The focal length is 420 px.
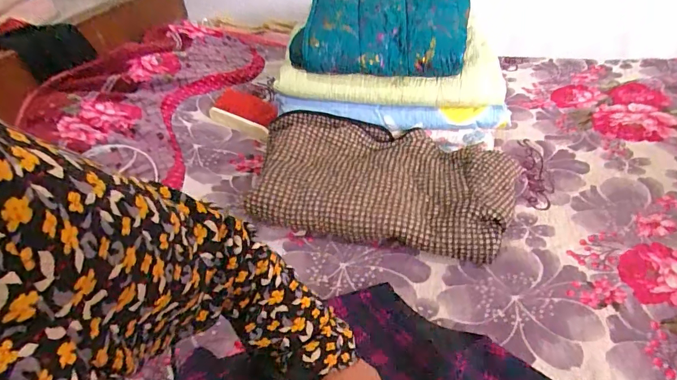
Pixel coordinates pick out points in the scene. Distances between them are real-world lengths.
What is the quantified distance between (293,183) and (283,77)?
0.24 metres

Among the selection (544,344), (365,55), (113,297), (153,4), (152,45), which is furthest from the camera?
(153,4)

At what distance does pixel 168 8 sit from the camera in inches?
56.77

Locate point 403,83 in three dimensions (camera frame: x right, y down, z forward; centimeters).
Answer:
(13.5, -21.6, 83.6)

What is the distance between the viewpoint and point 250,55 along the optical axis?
4.215ft

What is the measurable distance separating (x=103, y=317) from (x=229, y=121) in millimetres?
843

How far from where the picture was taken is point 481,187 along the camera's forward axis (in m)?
0.70

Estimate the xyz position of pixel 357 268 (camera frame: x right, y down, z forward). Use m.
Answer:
(0.035, 0.128, 0.691)

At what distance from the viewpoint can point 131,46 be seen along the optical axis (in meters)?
1.15

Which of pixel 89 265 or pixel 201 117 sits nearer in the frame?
pixel 89 265

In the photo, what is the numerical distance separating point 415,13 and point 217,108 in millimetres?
516

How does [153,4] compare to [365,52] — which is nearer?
[365,52]

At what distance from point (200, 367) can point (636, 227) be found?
0.74 meters

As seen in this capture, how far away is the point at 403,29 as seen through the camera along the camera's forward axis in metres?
0.83

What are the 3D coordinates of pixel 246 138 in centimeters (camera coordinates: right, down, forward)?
(-20.7, -12.0, 100.3)

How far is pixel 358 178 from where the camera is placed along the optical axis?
76.3cm

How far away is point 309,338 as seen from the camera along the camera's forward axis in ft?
1.25

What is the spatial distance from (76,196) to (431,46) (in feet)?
2.35

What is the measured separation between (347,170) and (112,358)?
56.7 centimetres

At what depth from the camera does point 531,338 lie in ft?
1.84

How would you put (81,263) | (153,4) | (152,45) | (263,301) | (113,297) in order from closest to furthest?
(81,263)
(113,297)
(263,301)
(152,45)
(153,4)

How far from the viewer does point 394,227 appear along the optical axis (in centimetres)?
68.1
